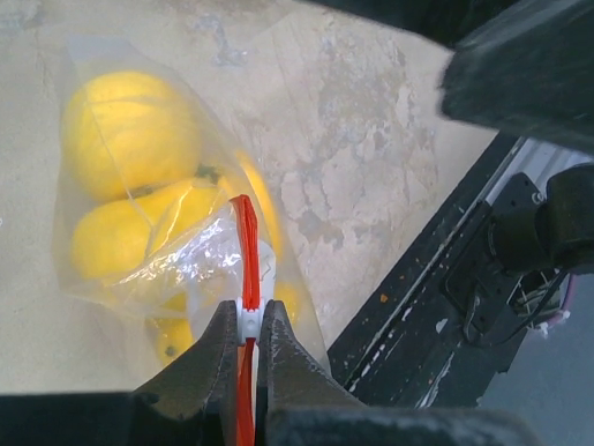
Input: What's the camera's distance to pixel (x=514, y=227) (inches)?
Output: around 17.8 in
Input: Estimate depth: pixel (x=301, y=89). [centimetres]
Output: around 43.7 cm
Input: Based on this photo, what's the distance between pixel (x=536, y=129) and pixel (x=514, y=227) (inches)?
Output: around 15.9 in
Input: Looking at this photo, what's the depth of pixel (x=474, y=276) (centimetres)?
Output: around 46.1 cm
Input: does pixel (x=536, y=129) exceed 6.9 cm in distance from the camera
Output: yes
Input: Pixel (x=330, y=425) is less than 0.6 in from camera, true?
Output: no
